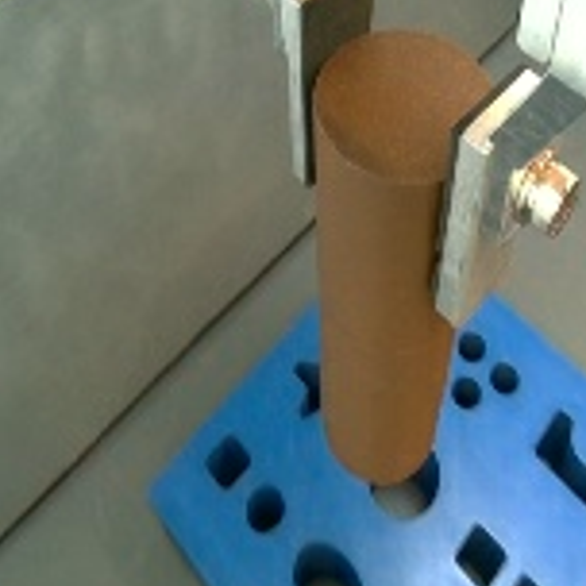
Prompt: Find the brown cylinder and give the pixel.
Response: (x=379, y=271)

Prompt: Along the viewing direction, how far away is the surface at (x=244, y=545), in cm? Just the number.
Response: 34.3

